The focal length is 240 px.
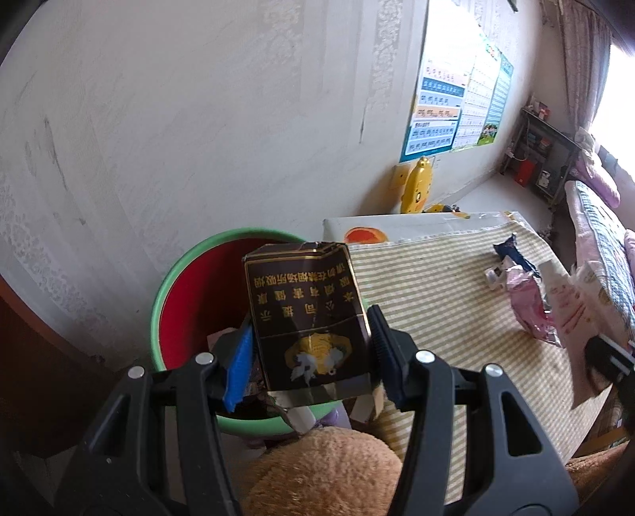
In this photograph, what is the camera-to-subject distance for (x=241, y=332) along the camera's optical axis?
9.3 centimetres

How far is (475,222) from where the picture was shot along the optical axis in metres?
0.420

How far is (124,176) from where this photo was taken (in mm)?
271

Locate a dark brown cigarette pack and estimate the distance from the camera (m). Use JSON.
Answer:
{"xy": [306, 314], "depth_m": 0.100}

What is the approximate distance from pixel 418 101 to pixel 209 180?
59.4 cm

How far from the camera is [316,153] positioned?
0.486 meters

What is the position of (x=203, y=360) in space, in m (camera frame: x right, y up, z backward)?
(-0.039, -0.038, -0.072)

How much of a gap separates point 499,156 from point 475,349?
2.078 meters

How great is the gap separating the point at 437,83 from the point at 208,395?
0.836m

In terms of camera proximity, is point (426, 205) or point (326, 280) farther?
point (426, 205)

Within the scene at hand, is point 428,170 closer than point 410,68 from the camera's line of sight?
No

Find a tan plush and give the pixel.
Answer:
[326,476]

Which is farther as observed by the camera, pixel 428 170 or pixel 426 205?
pixel 426 205

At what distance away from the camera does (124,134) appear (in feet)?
0.770

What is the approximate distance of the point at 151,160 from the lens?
288mm

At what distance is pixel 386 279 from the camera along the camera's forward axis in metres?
0.312

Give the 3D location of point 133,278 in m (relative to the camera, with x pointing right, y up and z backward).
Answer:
(-0.359, -0.056, -0.381)

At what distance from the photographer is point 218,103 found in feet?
0.982

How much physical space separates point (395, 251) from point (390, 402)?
213 mm
